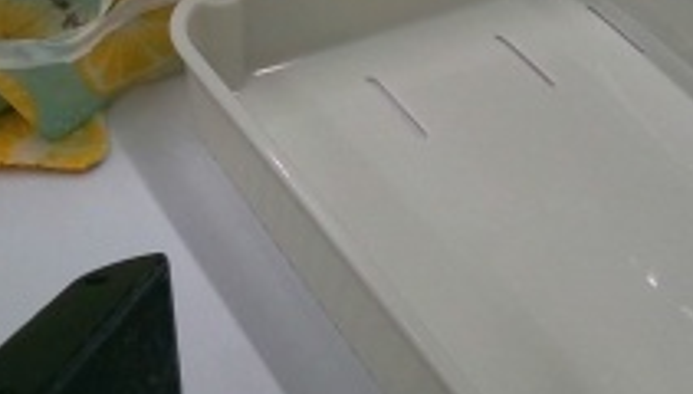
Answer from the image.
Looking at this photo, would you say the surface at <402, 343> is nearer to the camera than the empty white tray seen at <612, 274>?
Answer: Yes.
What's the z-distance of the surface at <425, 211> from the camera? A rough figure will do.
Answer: Around 23 centimetres.
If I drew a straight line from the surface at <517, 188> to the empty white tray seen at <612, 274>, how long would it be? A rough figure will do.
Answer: Around 4 centimetres.
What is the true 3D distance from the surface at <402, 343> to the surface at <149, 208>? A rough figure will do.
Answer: Around 9 centimetres.
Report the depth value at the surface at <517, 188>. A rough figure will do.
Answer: Around 24 centimetres.
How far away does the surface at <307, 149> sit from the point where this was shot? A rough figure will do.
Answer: Around 24 centimetres.
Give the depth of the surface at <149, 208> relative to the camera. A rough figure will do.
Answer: Around 22 centimetres.
